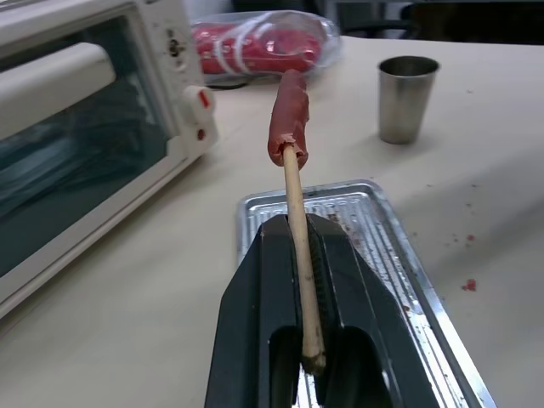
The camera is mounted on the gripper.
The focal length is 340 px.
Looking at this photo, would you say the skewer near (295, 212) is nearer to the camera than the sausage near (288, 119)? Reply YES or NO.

YES

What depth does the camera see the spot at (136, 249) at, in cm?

The depth at the spot at (136, 249) is 31.0 centimeters.

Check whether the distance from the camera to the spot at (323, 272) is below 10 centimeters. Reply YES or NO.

YES

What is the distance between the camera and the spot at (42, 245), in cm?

The camera is separated from the spot at (42, 245) by 25.2 centimeters.

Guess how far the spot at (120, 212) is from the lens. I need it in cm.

From the viewpoint of this photo, the spot at (120, 212) is 29.7 centimeters away.

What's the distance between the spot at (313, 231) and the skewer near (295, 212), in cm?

The straight-line distance between the spot at (313, 231) and the skewer near (295, 212) is 1.1 centimeters.

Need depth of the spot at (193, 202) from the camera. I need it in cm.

Seen from the camera, the spot at (193, 202) lies at a depth of 35.3 centimeters.

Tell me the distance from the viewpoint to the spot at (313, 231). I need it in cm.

From where the picture was taken, the spot at (313, 231) is about 8.0 centimeters away.

